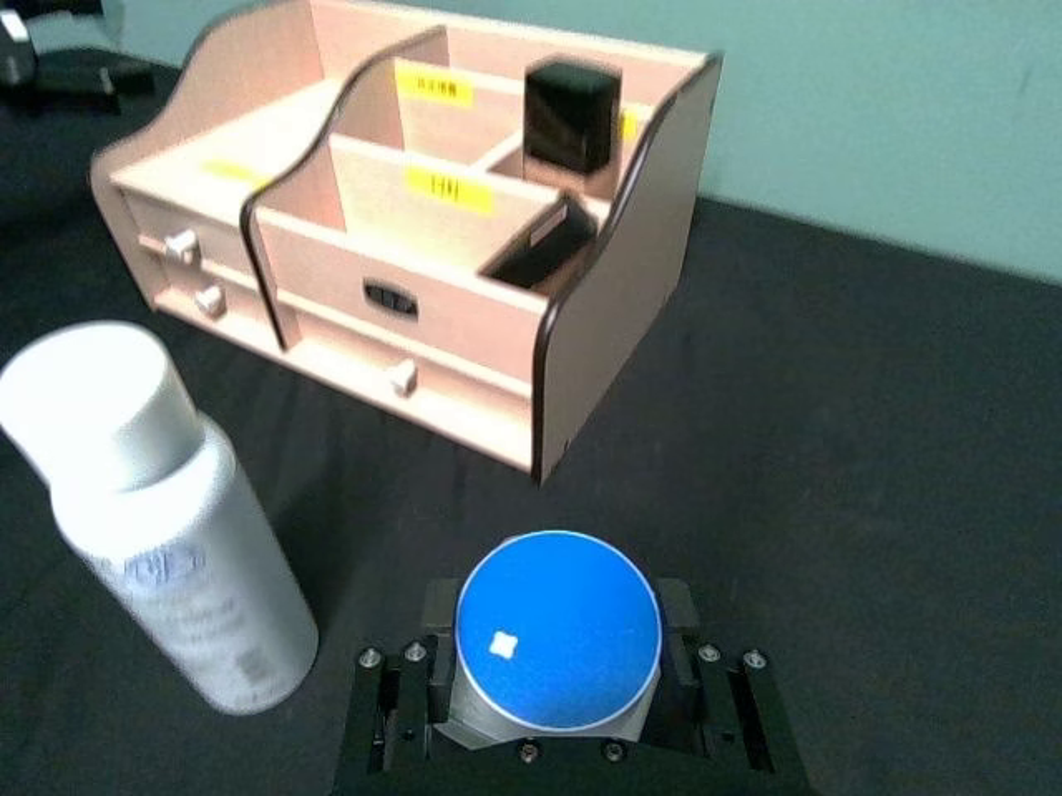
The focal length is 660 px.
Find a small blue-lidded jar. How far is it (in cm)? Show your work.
Position in the image: (556, 637)
Edge pixels: (453, 628), (661, 663)
Size in the image = sqrt((661 - 453)^2 + (663 - 628)^2) = 211 px
Real size ≈ 4.7 cm
Depth = focal length * real size / size in the image = 660 * 4.7 / 211 = 14.7 cm
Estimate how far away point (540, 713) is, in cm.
13.6
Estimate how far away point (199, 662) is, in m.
0.203
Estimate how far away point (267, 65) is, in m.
0.413
